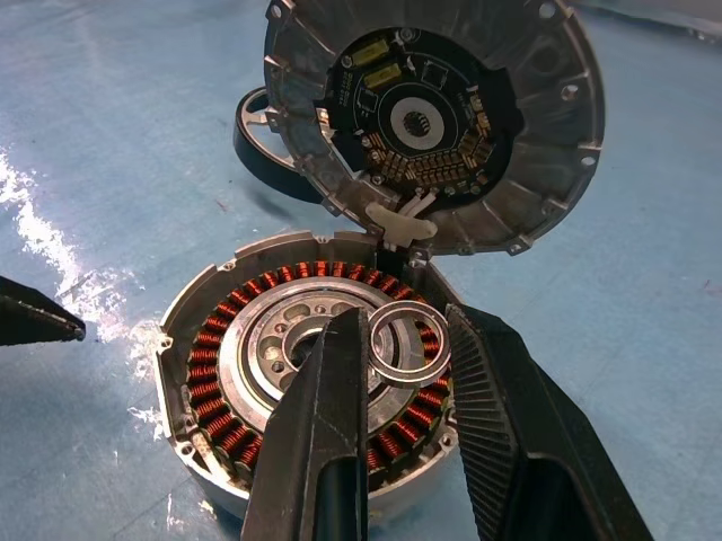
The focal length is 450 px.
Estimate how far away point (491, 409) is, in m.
0.07
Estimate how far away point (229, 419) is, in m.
0.12
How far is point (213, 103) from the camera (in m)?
0.32
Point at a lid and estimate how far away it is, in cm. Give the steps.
Pixel: (449, 134)
Edges: (272, 128), (602, 128)
Span in pixels = 602 − 272 = 330 px
True span ≈ 9.7 cm
Distance = focal length × true span ÷ span in pixels = 450 × 9.7 ÷ 330 = 13.2 cm
